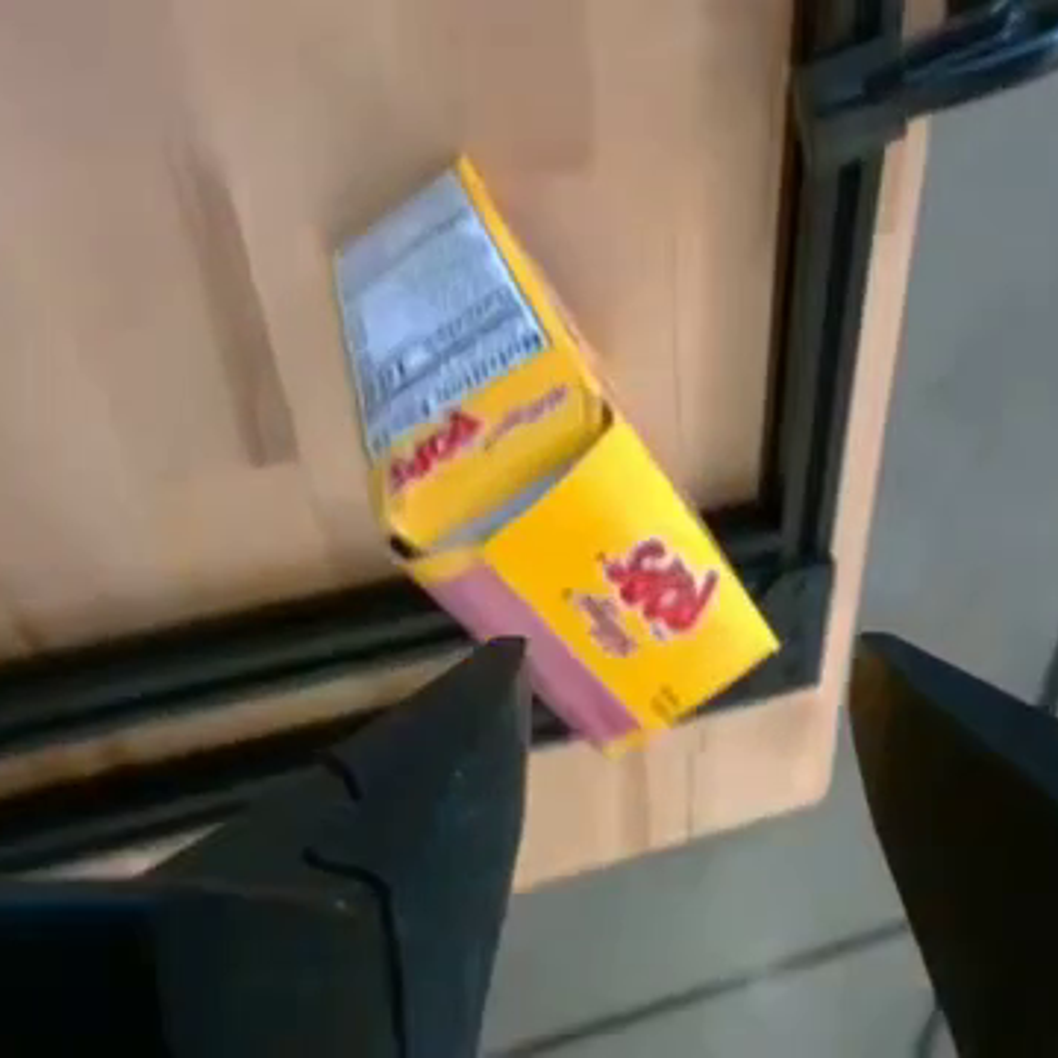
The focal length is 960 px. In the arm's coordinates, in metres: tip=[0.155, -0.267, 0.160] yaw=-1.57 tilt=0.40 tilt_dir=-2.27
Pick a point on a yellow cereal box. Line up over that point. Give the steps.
Yellow cereal box: pixel (551, 539)
Going straight down, the gripper lands at: (607, 492)
Gap right in the image: about -0.009 m
Gap up in the image: about -0.006 m
Image right, in the arm's axes = (cos(yaw), sin(yaw)) = (cos(-1.57), sin(-1.57)) = (0.001, -1.000)
Image up, in the arm's axes = (-sin(yaw), cos(yaw)) = (1.000, 0.001)
Move = gap right * image right + gap up * image up = -0.009 * (0.001, -1.000) + (-0.006) * (1.000, 0.001) = (-0.006, 0.009) m
Goal = tip + move = (0.155, -0.267) + (-0.006, 0.009) = (0.149, -0.258) m
Distance to move = sqrt((-0.006)^2 + 0.009^2) = 0.011 m
Lined up already (within 0.02 m)? 0.011 < 0.02, so yes
